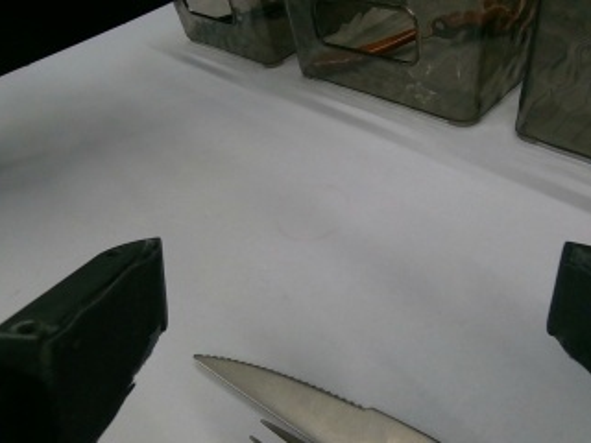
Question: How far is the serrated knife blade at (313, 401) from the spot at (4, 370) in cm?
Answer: 10.4

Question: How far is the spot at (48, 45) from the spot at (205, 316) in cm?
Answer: 51.7

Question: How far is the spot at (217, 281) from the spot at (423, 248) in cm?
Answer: 9.6

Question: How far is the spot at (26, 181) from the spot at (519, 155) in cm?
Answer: 32.5

